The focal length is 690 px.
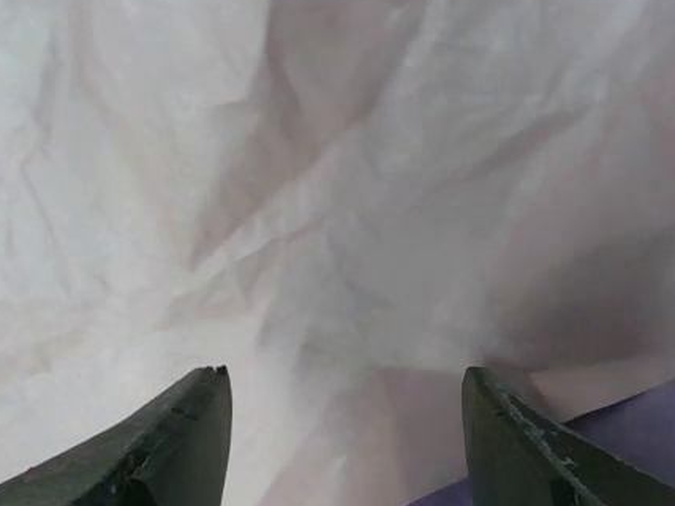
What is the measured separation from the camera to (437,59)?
0.15 metres

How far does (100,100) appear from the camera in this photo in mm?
175

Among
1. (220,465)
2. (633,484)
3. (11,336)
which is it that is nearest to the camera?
(633,484)

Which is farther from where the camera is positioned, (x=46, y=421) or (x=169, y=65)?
(x=46, y=421)

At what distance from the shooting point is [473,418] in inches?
5.20

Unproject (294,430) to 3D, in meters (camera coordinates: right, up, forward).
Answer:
(-0.011, -0.047, 0.178)

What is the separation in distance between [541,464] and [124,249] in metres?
0.13

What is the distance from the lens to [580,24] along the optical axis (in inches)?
5.43

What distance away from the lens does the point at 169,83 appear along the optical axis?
0.548ft

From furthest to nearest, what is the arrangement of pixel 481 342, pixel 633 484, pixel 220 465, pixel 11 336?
pixel 11 336, pixel 481 342, pixel 220 465, pixel 633 484

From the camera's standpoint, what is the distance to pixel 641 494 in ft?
0.26

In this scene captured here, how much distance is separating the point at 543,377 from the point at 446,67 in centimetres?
7.3

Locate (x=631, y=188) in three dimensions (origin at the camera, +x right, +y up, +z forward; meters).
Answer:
(0.061, 0.013, 0.141)

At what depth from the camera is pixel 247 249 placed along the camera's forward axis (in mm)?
172

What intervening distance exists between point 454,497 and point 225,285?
7.9cm

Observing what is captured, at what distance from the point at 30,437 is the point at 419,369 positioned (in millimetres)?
125

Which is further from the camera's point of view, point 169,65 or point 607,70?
point 169,65

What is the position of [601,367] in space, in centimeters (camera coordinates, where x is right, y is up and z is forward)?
(5.9, -2.6, 15.0)

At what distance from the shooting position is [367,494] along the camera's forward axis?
6.92 inches

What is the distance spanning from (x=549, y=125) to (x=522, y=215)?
0.02 m

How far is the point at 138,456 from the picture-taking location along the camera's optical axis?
3.66 inches

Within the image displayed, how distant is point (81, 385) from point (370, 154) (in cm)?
11.0

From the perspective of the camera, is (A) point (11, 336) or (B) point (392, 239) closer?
(B) point (392, 239)
